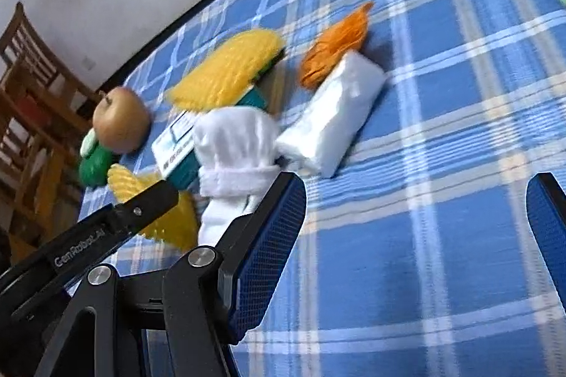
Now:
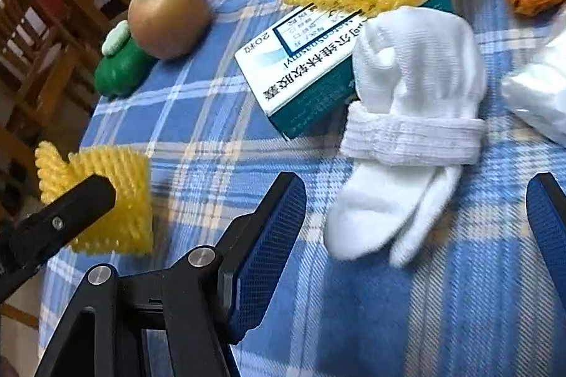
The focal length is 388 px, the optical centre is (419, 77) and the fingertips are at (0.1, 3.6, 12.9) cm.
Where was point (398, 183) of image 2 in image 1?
[229, 207]
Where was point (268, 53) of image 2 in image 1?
[166, 143]
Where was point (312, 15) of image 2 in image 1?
[188, 116]
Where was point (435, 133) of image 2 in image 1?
[238, 177]
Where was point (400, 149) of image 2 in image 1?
[218, 188]
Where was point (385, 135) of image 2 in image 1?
[211, 181]
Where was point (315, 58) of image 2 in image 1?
[186, 142]
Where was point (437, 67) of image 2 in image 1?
[234, 140]
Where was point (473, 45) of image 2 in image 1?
[265, 121]
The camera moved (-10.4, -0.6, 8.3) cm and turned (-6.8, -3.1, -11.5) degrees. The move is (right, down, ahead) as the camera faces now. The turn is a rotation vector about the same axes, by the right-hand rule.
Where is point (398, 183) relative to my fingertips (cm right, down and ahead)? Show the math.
In image 1: (229, 207)
Lens distortion: too large to triangulate
Depth by eye ≈ 12.2 cm
Right of the camera ≈ -0.7 cm
Down from the camera ≈ 3.5 cm
Offset = (right, down, depth) - fingertips = (-0.7, 3.5, 12.2) - (0.1, 3.6, 12.9) = (-0.8, -0.1, -0.7) cm
Between the fingers? yes
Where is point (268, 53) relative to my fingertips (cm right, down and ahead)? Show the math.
In image 1: (166, 143)
Lens distortion: too large to triangulate
Depth by eye ≈ 15.4 cm
Right of the camera ≈ -6.4 cm
Down from the camera ≈ -1.0 cm
Offset = (right, down, depth) - fingertips = (-6.4, -1.0, 15.4) - (0.1, 3.6, 12.9) = (-6.5, -4.6, 2.5) cm
Between the fingers? no
